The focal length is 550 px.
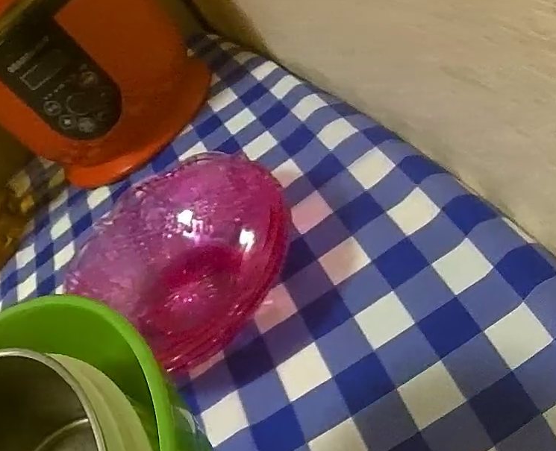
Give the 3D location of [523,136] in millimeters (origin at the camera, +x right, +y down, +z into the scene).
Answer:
(120, -48, 252)

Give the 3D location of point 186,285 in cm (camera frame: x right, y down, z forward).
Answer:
(-6.7, 4.4, 40.6)

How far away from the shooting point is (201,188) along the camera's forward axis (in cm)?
40.5

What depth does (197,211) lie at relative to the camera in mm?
409

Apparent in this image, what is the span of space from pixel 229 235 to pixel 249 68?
10.31 inches

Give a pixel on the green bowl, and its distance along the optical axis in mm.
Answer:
[177,429], 103 mm

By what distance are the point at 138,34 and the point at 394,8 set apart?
30.2cm

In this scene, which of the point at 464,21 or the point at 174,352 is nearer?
the point at 464,21

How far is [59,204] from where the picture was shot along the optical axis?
0.61 meters

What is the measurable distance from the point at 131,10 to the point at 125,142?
135 millimetres

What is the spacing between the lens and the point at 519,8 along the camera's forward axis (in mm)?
189

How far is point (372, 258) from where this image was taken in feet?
1.13

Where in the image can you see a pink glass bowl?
[188, 254]

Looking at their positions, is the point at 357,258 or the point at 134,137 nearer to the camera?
the point at 357,258

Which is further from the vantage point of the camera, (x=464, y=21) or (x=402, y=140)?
(x=402, y=140)

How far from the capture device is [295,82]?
0.52 metres

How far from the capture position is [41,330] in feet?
0.52

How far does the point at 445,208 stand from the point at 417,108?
0.07 m

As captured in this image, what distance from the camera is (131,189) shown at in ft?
1.42
